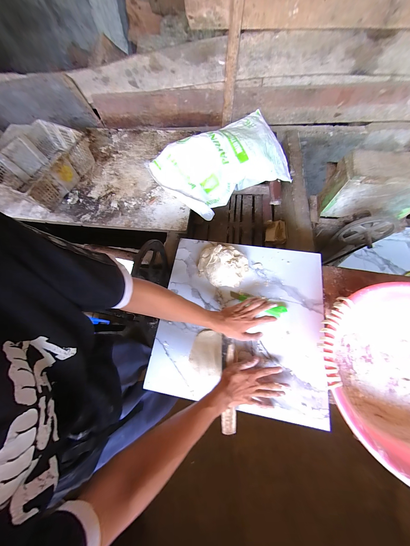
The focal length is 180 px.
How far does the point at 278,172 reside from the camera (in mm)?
922

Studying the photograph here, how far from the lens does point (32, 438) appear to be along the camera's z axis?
20.2 centimetres

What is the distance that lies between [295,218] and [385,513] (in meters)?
1.879

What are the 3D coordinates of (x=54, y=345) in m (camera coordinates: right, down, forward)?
(-0.216, 0.104, 0.259)

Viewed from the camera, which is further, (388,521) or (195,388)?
(388,521)

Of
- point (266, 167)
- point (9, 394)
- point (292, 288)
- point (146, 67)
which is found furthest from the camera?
point (146, 67)

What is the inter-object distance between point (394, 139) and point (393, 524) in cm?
241.5

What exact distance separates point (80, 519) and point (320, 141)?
5.879ft

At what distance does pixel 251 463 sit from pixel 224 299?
1579 mm

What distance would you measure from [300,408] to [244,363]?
18.4cm

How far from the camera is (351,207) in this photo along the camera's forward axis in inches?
31.04

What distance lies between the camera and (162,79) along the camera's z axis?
1018 mm

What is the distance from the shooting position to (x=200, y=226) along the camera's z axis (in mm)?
1094

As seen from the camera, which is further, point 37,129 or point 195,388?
point 37,129

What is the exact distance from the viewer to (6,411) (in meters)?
0.170

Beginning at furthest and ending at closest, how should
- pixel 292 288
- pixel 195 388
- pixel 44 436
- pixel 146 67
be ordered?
pixel 146 67
pixel 292 288
pixel 195 388
pixel 44 436

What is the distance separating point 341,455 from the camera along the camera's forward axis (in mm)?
1322

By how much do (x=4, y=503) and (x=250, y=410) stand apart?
0.451 metres

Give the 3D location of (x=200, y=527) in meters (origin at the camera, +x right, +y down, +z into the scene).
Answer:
(-0.031, 1.691, 1.200)

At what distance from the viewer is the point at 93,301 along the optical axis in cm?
28.2

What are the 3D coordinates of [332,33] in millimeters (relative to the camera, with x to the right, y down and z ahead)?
(605, -1139, 861)

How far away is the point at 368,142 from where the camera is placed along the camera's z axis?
1224mm

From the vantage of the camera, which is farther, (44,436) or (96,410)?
(96,410)
